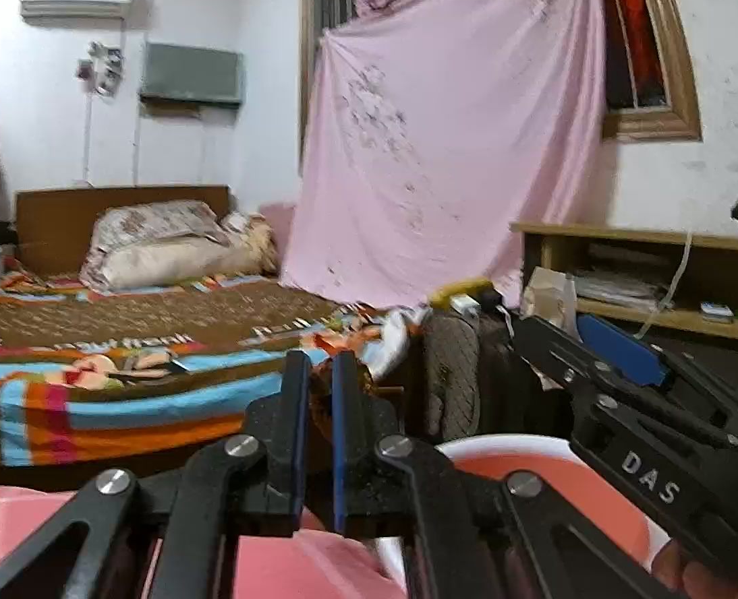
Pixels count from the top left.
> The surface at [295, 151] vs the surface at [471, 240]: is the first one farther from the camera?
yes
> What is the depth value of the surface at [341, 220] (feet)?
5.6
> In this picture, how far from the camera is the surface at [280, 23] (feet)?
6.6
